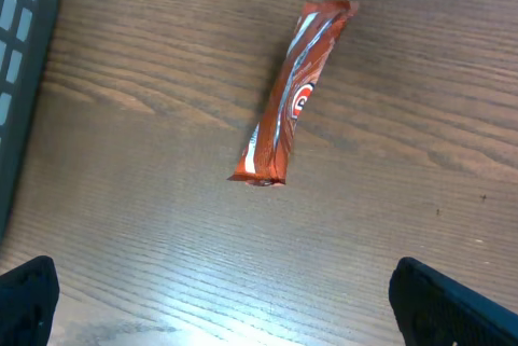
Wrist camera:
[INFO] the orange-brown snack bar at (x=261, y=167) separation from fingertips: 17.7 centimetres
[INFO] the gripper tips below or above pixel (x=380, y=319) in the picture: above
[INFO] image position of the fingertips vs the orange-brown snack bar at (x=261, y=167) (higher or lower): lower
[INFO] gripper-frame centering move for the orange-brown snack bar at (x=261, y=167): 3.0 centimetres to the right, 5.5 centimetres down
